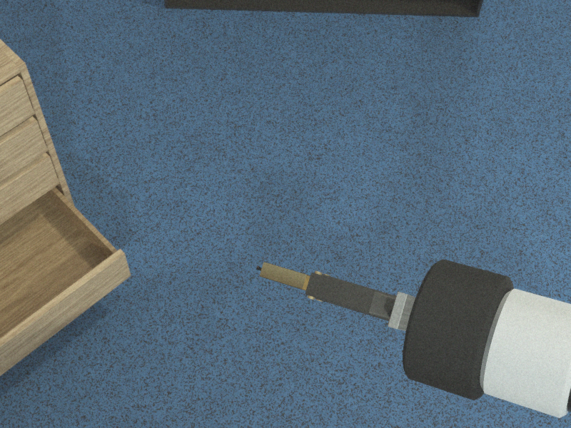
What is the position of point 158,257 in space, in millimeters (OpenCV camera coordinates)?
(-236, 82, 1652)

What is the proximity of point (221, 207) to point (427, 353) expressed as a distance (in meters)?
1.23

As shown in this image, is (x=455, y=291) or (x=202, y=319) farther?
(x=202, y=319)

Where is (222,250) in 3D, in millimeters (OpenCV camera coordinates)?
(-119, 69, 1662)

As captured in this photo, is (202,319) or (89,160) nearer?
(202,319)

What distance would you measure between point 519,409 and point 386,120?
0.65 m

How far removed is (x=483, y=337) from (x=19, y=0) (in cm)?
175.7

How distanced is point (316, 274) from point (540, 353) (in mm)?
134

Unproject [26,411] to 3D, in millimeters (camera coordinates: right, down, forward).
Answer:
(-437, 333, 1490)

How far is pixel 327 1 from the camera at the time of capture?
6.573 ft

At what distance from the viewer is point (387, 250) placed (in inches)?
65.69

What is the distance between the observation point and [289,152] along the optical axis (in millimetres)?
1786

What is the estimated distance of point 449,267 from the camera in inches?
20.49

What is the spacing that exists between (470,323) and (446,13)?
1601 mm

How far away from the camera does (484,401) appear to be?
59.54 inches

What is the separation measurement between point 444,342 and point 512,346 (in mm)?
37

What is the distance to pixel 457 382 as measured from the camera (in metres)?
0.50

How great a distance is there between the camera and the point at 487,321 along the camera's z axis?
19.30 inches

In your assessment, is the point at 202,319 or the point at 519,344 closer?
the point at 519,344

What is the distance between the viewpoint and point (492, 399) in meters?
1.51

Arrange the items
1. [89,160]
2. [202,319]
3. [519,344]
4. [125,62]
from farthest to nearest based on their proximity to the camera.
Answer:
[125,62] → [89,160] → [202,319] → [519,344]

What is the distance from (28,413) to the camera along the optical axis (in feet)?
4.89

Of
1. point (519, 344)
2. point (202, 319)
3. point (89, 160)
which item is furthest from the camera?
point (89, 160)
